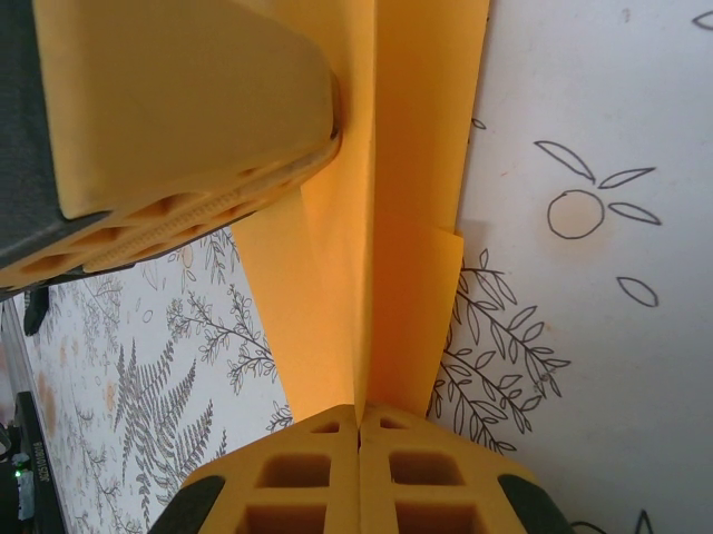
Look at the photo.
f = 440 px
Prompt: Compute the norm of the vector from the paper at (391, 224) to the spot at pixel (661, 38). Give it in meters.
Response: I'd say 0.050 meters.

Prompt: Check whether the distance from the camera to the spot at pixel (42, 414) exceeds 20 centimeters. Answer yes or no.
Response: Yes.

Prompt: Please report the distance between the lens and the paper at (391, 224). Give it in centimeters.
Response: Looks like 8.7 centimeters.

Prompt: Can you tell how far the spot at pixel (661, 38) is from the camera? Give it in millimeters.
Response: Its depth is about 61 millimeters.

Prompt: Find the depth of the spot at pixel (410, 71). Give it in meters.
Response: That's 0.082 meters.

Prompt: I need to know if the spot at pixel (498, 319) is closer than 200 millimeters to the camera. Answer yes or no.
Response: Yes.

